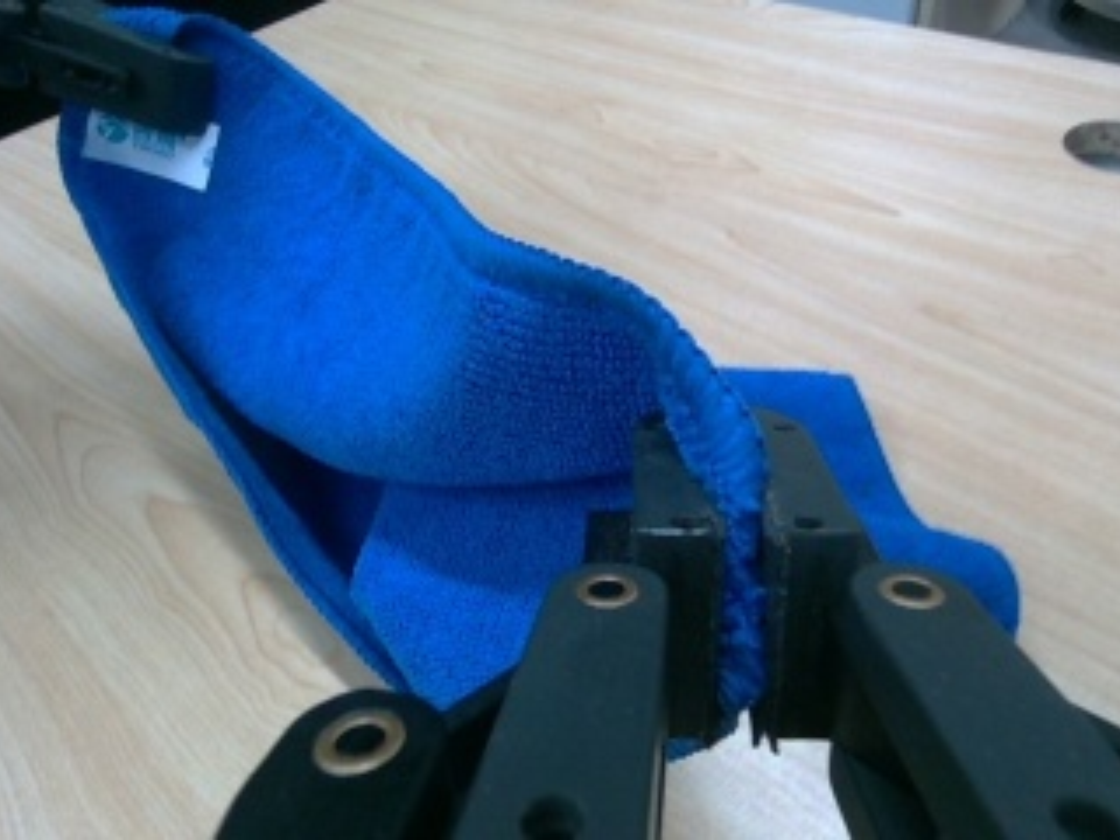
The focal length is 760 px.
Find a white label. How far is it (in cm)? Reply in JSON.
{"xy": [148, 148], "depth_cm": 22.1}
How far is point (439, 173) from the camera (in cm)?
39.0
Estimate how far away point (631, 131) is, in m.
0.40
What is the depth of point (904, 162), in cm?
36.1
